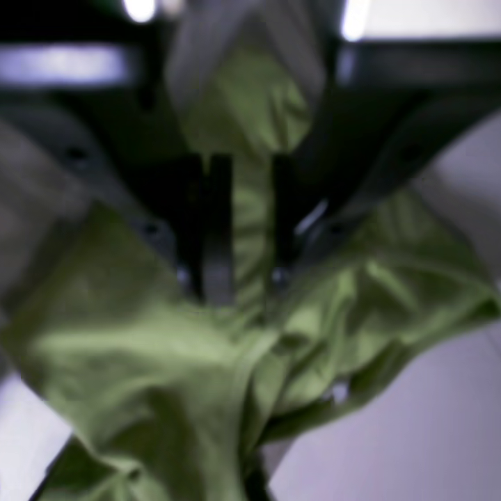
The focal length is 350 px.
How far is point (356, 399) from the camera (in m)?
0.239
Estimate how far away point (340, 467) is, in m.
0.265
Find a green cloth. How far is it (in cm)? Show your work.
Pixel: (179, 381)
Edge pixels: (91, 216), (312, 427)
Size in pixels = sqrt((312 - 91)**2 + (427 - 216)**2) = 306 px
True size ~ 18.8 cm
Depth = focal length * true size / size in pixels = 350 * 18.8 / 306 = 21.5 cm
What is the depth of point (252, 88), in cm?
19.9
